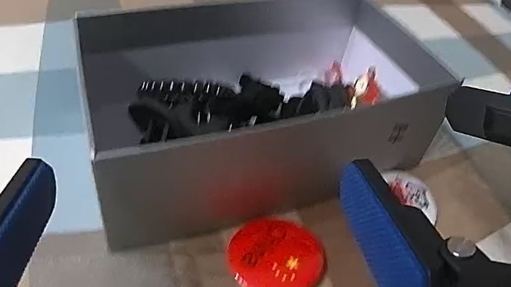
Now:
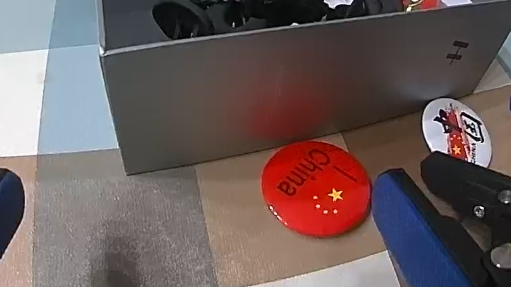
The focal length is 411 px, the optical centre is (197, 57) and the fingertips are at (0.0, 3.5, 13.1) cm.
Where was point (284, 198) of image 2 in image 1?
[247, 268]
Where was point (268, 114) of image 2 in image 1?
[231, 198]
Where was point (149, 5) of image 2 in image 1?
[123, 102]
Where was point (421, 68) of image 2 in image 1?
[366, 151]
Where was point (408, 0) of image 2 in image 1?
[353, 93]
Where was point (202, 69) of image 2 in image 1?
[175, 168]
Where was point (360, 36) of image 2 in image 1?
[310, 132]
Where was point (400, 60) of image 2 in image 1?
[345, 147]
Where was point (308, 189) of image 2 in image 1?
[268, 260]
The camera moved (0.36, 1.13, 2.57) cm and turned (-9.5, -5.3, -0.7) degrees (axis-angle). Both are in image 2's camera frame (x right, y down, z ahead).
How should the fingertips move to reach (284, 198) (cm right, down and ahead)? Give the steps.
In image 1: (247, 268)
Lens distortion: too large to triangulate
Depth by eye: about 14.0 cm
Right of the camera: about 3.1 cm
Down from the camera: about 5.1 cm
Offset = (right, down, depth) - fingertips = (3.1, 5.1, 14.0) - (0.0, 3.5, 13.1) = (3.1, 1.6, 0.9) cm
Would the fingertips close on that exact spot? maybe
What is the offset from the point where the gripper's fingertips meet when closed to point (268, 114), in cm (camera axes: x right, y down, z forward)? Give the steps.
In image 1: (231, 198)
Lens distortion: too large to triangulate
Depth by eye: about 14.4 cm
Right of the camera = (x - centre x) * depth / focal length = (268 - 197) * 14.4 / 411 = 2.5 cm
Down from the camera = (y - centre y) * depth / focal length = (114 - 57) * 14.4 / 411 = 2.0 cm
Offset = (right, down, depth) - fingertips = (2.5, 2.0, 14.4) - (0.0, 3.5, 13.1) = (2.5, -1.5, 1.3) cm
Would the fingertips close on that exact spot? no
